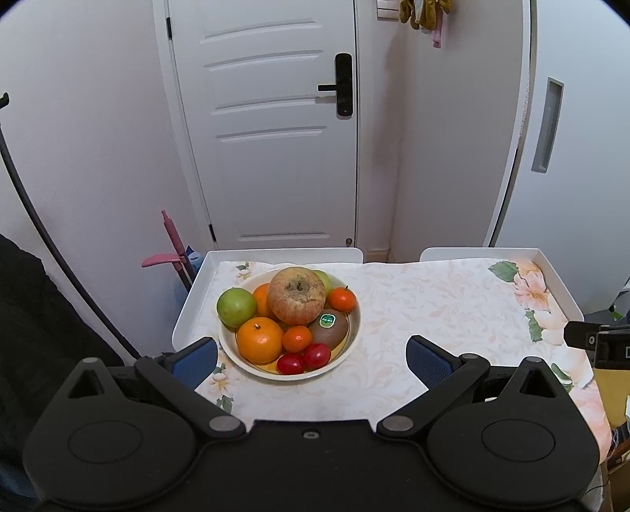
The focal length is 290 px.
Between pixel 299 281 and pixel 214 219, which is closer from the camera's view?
pixel 299 281

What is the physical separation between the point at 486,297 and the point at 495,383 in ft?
1.391

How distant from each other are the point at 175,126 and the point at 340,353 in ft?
4.107

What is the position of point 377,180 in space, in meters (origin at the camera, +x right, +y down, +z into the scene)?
(0.303, -0.428, 1.306)

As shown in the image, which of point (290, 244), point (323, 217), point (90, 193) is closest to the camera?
point (90, 193)

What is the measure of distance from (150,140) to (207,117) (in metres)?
0.284

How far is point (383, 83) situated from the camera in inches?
39.36

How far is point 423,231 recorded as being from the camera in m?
0.991

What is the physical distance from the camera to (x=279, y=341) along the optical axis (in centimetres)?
35.4

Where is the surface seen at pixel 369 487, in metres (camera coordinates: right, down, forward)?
(0.011, 0.039, 0.042)

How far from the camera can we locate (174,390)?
72 mm

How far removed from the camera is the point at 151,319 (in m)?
1.011

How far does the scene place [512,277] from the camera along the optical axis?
0.464m

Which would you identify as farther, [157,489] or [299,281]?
[299,281]

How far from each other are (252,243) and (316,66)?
961mm

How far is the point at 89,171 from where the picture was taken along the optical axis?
0.641 metres

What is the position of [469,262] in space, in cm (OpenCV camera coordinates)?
(29.1, -1.8, 48.9)

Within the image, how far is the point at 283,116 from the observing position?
111.6cm

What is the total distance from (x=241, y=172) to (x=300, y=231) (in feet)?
1.424

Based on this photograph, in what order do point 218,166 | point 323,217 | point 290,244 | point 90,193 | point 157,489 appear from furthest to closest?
point 290,244 → point 323,217 → point 218,166 → point 90,193 → point 157,489

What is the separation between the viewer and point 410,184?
1101mm

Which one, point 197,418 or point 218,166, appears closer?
point 197,418

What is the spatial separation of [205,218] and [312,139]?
2.251 ft
